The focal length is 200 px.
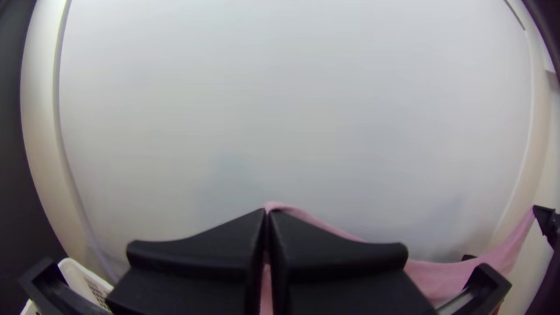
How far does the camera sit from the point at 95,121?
1.262ft

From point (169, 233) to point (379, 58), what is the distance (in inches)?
25.63

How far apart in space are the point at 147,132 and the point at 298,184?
34.4cm

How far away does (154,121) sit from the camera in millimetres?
376

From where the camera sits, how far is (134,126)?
383 mm

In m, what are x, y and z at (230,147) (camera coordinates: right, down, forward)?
(-0.070, -0.026, 0.387)

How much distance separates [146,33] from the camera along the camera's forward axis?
307 mm

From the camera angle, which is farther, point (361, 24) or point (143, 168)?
point (143, 168)

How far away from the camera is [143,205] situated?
1.509ft

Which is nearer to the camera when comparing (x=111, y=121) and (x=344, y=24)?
(x=344, y=24)

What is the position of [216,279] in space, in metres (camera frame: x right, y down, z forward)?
(-0.011, 0.027, 0.039)

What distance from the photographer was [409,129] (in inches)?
13.54

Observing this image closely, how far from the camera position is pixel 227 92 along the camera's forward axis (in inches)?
13.74

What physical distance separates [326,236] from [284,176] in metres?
0.342

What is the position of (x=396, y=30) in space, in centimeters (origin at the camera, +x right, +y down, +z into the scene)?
(25.9, -26.0, 27.3)

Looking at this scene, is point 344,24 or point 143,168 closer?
point 344,24

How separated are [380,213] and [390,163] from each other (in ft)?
0.422

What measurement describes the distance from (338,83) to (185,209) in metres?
0.432

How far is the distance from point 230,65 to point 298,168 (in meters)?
0.236

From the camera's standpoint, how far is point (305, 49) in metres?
0.311

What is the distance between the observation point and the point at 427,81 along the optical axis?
0.988ft
